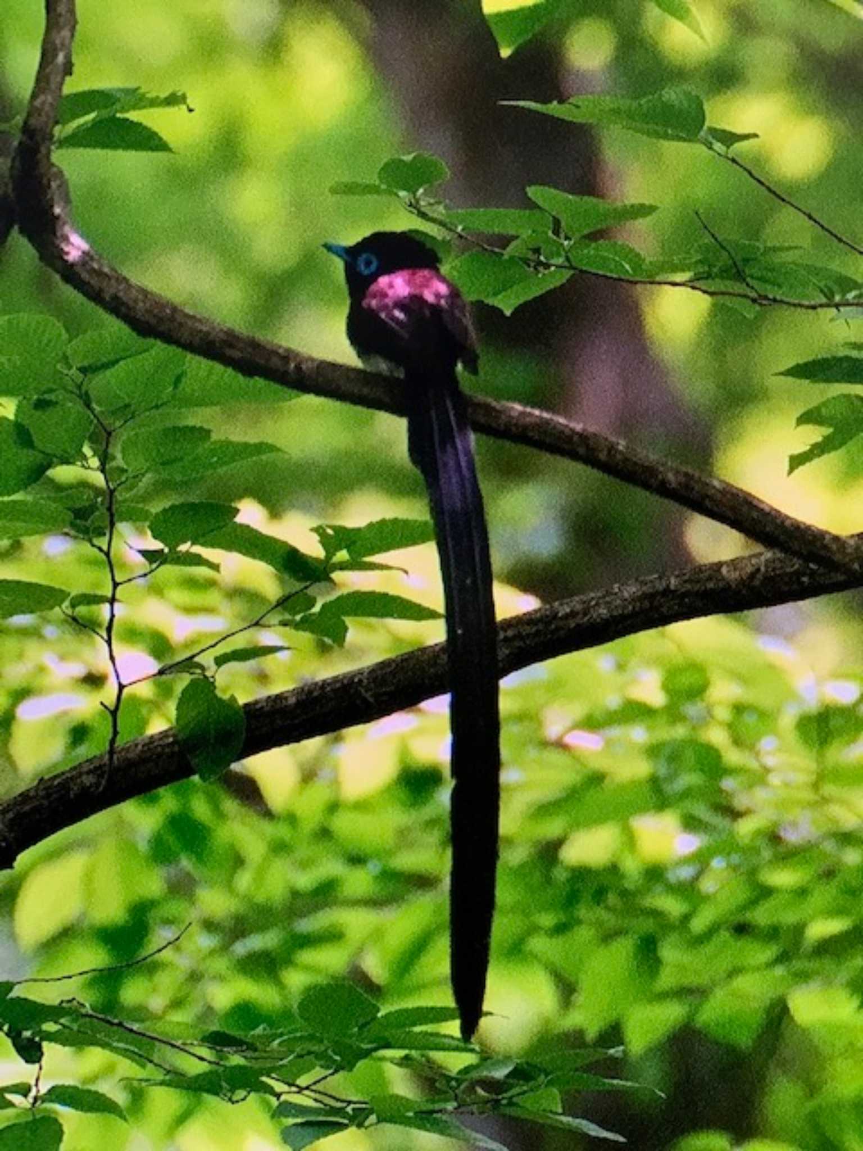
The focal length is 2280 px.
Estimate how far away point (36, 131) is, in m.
1.073
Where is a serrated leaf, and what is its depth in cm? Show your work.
Position in the image: (632, 112)
Endpoints: (505, 103), (703, 118)
Apparent size = √((703 - 505)² + (118 - 103)²) = 199 px
Physical size ≈ 8.4 cm
Depth = focal length × physical size / apparent size = 2280 × 8.4 / 199 = 96.2 cm
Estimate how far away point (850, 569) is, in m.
1.011
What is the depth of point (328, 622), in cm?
104.4
